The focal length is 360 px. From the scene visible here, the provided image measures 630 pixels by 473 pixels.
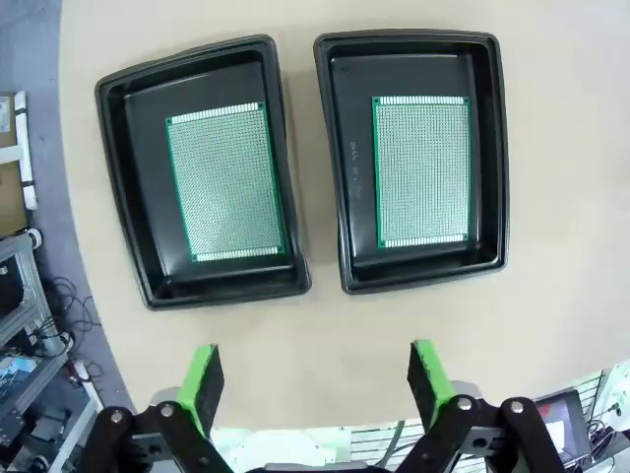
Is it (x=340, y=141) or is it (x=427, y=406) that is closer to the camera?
(x=427, y=406)

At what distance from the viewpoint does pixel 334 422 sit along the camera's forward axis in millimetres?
354

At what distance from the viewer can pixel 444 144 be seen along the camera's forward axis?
0.855 feet

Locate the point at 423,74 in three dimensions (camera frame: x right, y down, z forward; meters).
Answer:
(0.083, -0.127, 0.241)

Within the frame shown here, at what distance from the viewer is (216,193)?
0.269 metres

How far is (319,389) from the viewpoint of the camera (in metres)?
0.337

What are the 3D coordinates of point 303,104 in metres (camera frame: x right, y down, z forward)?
(-0.009, -0.101, 0.251)

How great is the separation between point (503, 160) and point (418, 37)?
11.0 centimetres

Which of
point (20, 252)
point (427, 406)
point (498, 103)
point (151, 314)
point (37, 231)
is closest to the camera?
point (427, 406)

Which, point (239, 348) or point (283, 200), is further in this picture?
point (239, 348)

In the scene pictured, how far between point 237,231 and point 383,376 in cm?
20.2

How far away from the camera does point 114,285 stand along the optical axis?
11.67 inches

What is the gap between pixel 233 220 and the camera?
0.911ft

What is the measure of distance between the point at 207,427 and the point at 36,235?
1.521 m

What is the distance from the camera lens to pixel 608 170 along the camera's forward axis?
0.269 metres

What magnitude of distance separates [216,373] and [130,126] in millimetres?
215

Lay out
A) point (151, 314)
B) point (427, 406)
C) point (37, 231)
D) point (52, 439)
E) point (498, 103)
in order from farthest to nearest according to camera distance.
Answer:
point (52, 439), point (37, 231), point (151, 314), point (498, 103), point (427, 406)

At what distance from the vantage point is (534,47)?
23.3 centimetres

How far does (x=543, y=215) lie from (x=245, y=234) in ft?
0.888

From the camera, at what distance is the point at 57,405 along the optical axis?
1507mm

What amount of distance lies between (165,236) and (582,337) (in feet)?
1.543

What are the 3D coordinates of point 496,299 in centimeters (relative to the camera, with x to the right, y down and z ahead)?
(17.5, 5.6, 30.9)

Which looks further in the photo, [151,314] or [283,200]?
[151,314]
